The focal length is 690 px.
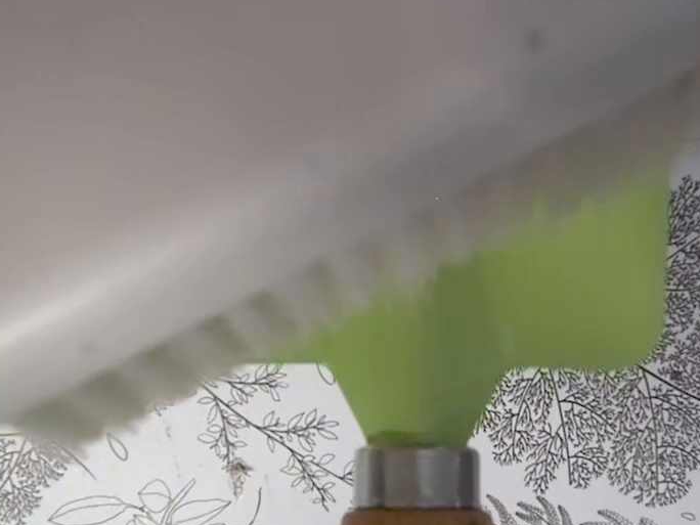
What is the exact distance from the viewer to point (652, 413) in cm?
22.7

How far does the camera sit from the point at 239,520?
0.21m

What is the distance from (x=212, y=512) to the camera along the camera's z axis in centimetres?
20.6

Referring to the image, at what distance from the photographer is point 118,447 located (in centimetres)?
19.9

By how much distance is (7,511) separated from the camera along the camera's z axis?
0.20m

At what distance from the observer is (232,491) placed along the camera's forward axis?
0.677ft

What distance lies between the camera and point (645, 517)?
0.23m
